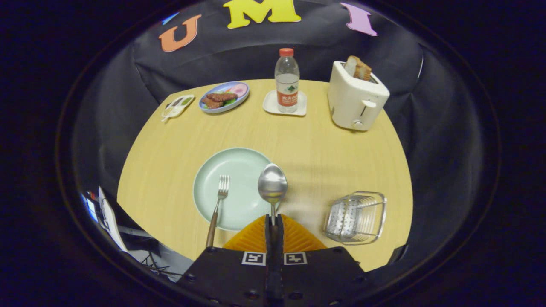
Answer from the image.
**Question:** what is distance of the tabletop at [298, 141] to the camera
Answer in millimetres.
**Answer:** Estimated at 359 mm.

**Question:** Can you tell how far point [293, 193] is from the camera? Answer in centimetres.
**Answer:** 28.6 cm from the camera.

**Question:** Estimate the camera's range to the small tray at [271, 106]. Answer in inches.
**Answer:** It's 17.0 in away.

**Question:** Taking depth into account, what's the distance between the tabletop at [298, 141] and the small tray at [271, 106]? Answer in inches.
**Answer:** My estimate is 7.0 in.

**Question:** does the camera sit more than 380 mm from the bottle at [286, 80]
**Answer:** No

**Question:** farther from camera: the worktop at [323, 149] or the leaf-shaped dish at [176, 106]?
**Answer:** The leaf-shaped dish is the farther one.

